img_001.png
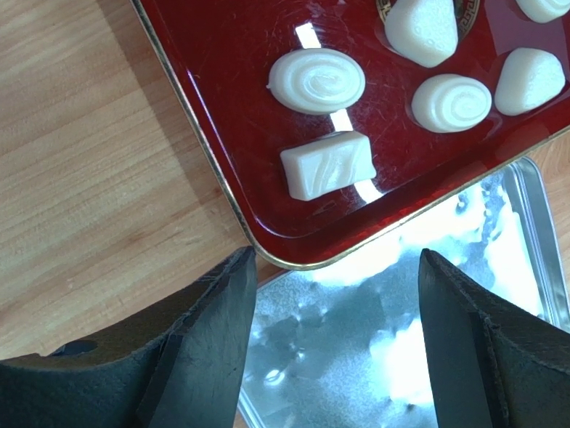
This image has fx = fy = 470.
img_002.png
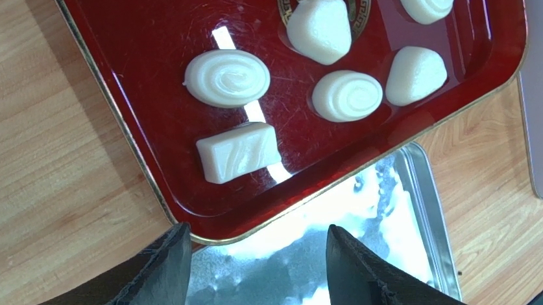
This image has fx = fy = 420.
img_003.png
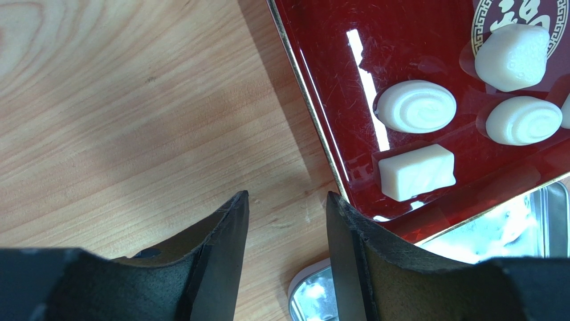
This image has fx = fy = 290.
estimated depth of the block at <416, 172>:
146 mm
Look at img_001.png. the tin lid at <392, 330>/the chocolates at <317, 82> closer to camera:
The chocolates
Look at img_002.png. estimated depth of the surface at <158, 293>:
98 mm
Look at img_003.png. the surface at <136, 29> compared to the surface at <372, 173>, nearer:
The surface at <136, 29>
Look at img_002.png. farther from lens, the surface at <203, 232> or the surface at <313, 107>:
The surface at <313, 107>
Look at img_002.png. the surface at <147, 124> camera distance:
188 mm
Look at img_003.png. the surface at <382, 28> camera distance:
136 mm
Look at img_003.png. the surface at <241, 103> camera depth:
137 mm
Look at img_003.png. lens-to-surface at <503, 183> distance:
170 mm
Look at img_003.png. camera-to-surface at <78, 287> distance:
34 mm
